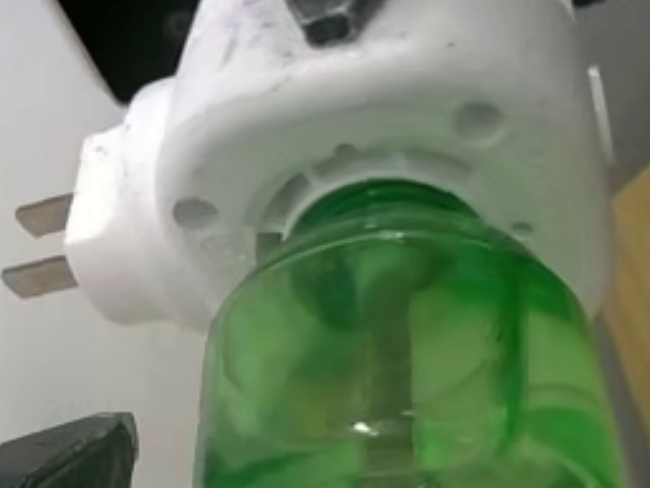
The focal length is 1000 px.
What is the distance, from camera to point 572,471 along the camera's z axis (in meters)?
0.091

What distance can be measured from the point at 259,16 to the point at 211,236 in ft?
0.081

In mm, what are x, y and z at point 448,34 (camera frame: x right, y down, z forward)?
(12, -21, 103)

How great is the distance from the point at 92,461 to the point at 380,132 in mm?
44

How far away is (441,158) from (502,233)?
11mm

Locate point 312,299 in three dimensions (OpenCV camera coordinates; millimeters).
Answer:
(-1, 6, 100)

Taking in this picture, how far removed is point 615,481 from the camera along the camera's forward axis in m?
0.093

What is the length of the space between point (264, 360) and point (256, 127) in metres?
0.024

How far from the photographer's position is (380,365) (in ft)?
0.313

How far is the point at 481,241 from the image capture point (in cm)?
10.2

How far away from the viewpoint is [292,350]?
0.325 feet

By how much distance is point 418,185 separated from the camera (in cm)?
11.0

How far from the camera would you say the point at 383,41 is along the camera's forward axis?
0.337 feet

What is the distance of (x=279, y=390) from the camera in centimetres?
9.8

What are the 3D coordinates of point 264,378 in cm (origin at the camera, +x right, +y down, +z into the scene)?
(-0.6, 1.3, 9.9)

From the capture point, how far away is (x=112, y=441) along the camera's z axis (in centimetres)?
9.6

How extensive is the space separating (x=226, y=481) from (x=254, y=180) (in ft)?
0.109
